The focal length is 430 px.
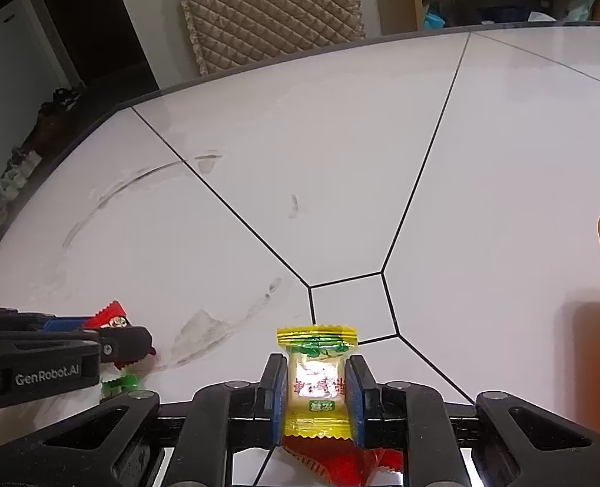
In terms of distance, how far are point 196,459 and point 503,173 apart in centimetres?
30.1

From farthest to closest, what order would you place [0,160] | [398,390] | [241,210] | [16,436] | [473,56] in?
1. [0,160]
2. [473,56]
3. [241,210]
4. [16,436]
5. [398,390]

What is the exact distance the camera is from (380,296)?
0.252 m

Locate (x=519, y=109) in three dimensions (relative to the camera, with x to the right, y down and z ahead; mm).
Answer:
(197, -123, 351)

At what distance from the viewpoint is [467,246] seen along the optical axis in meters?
0.262

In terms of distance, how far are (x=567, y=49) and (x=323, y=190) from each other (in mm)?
373

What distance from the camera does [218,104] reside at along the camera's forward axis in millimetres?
459

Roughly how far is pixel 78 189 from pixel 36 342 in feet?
1.004

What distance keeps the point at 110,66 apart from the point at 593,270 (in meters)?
3.177

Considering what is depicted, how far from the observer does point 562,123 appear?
327 mm

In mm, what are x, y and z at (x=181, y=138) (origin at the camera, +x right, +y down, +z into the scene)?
(-121, -107, 429)

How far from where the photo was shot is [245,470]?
0.650ft

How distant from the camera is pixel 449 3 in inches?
44.13

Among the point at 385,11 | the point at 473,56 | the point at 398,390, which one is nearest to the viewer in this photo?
the point at 398,390

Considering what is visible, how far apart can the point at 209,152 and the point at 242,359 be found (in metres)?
0.218

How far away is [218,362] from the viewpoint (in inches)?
9.65

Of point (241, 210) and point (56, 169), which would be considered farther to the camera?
point (56, 169)

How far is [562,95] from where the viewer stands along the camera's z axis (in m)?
0.357

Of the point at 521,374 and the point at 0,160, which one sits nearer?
the point at 521,374

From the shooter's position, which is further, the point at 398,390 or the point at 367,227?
the point at 367,227

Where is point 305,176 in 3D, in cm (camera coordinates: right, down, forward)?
(0.4, -5.2, 34.1)

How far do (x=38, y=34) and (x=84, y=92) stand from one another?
556 millimetres

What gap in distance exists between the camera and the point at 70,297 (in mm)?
310
